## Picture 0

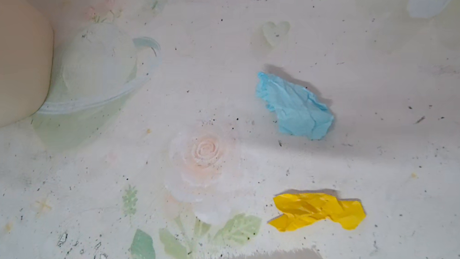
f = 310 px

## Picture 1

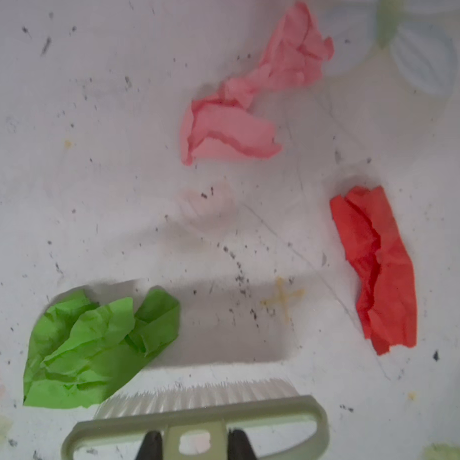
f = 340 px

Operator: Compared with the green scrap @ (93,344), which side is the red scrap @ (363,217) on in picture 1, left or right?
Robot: right
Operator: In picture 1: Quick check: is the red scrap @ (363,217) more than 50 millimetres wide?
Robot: No.
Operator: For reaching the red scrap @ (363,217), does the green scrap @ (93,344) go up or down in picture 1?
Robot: up
